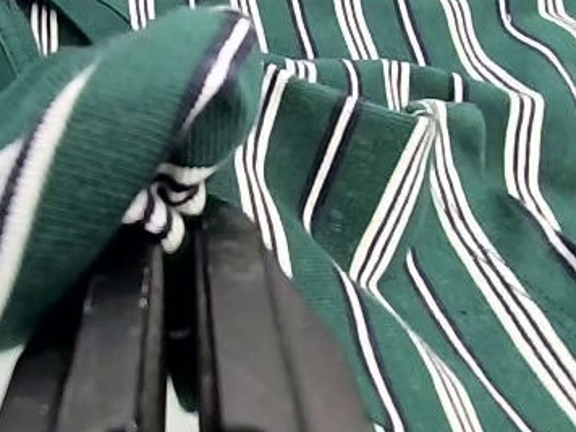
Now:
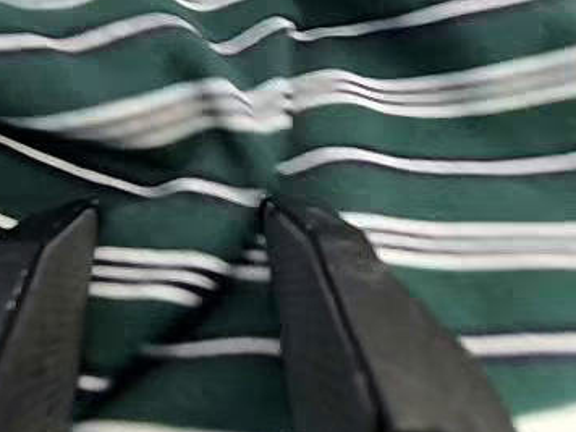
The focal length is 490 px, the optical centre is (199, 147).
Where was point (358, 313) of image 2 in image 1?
on the gripper
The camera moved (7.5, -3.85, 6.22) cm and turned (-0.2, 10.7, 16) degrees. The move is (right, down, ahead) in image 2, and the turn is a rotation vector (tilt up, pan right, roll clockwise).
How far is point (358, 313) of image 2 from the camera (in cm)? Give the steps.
Match in image 1: it moves with the camera, so can't triangulate
Estimated depth: about 6.2 cm
